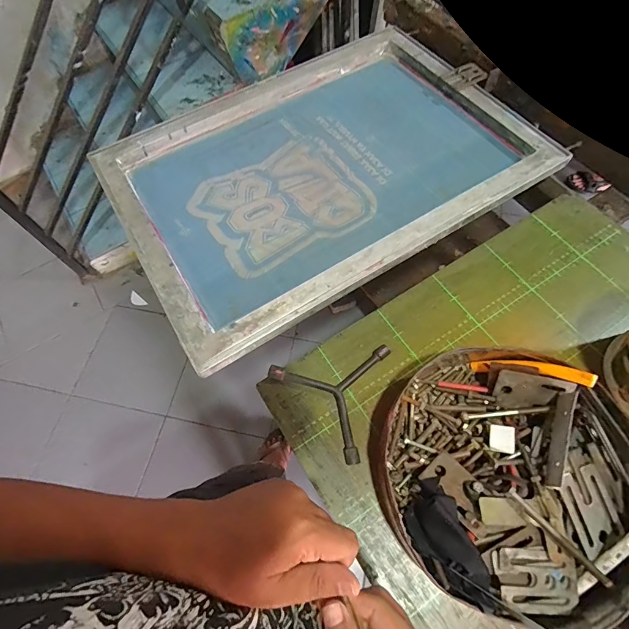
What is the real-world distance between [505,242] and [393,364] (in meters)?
0.265

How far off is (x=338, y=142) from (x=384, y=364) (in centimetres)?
42.0

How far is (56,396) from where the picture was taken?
1.404 metres

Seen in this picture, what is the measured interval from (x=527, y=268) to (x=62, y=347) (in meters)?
1.657

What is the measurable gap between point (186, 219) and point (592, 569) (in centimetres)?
67.8

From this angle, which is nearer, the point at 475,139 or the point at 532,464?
the point at 532,464

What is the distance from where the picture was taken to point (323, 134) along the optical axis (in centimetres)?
68.1

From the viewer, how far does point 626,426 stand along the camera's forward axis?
403 millimetres

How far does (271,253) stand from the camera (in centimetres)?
58.0

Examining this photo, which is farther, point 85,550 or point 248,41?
point 248,41

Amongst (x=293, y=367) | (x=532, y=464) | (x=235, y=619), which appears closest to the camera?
(x=235, y=619)

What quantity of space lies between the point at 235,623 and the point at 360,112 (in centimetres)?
75.5

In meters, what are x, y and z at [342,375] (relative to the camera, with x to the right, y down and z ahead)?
(0.037, 0.081, 0.498)

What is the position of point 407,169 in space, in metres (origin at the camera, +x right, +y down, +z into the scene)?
(0.161, -0.252, 0.647)

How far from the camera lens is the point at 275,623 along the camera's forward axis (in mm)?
259

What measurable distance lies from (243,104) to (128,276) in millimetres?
1181

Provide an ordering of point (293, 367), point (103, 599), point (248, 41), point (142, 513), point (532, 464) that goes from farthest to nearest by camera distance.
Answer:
point (248, 41) → point (293, 367) → point (532, 464) → point (142, 513) → point (103, 599)

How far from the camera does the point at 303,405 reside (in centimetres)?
48.0

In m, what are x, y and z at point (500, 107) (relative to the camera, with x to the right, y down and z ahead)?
(0.331, -0.368, 0.662)

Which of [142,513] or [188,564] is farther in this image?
[142,513]

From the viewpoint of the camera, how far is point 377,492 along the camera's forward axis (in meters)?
0.433

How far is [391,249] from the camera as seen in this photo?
1.779 ft

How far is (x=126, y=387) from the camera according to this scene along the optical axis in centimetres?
144.1
